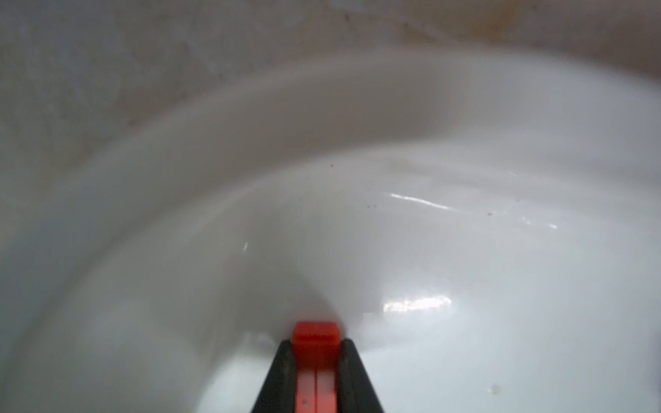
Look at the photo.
Q1. Find the distance between the point at x=317, y=336 and the camera. [cm]
A1. 8.2

Q2. In this picture, how far from the camera is point x=410, y=2 in cm?
A2. 7.3

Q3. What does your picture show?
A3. It shows a close view of a glossy white basin-like surface with a curved rim, and a red piece between dark gripper fingers at the bottom edge.

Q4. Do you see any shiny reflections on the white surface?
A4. Yes, there are bright reflections on it.

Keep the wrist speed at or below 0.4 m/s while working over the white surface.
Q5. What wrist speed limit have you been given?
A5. 0.4 m/s

Q6. What distance separates the point at x=317, y=336 from point x=276, y=60 in cm?
A6. 8.1

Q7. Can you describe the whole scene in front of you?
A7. I see a smooth, glossy white surface with a curved raised rim, like a basin or dish, with a few small specks and bright reflections on it. Beyond the rim is a mottled beige and grey surface. At the bottom edge, a red piece sits between two dark gripper fingers.

